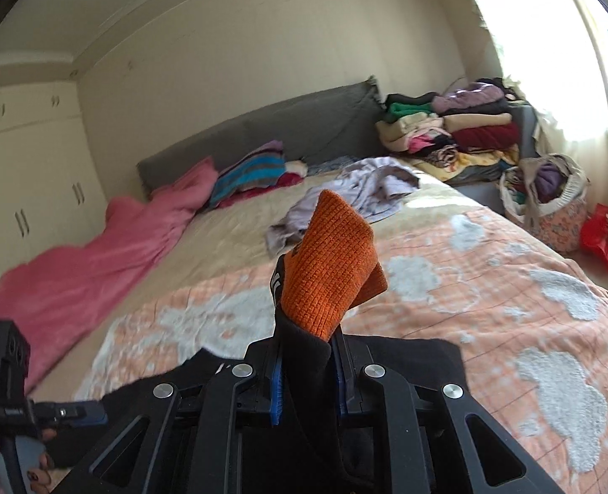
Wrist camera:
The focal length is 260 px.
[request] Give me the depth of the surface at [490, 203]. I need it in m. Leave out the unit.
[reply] 1.2
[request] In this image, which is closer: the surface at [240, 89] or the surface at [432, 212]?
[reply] surface at [432, 212]
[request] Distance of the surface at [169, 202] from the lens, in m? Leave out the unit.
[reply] 1.4
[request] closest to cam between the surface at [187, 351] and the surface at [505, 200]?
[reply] surface at [187, 351]
